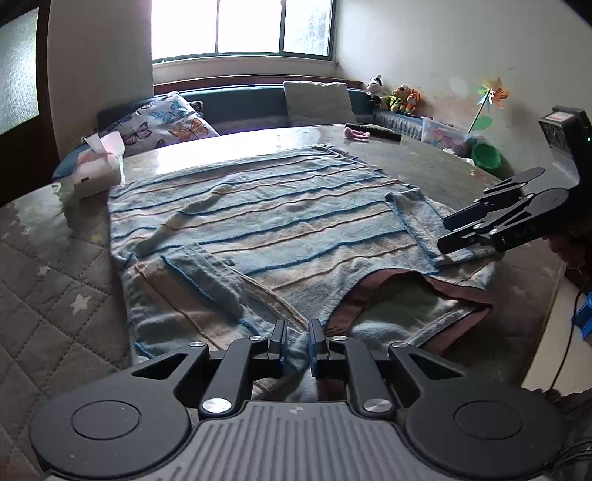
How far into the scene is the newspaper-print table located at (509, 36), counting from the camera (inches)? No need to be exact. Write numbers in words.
not in the image

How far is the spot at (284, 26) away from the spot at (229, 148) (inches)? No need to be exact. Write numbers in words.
one hundred eleven inches

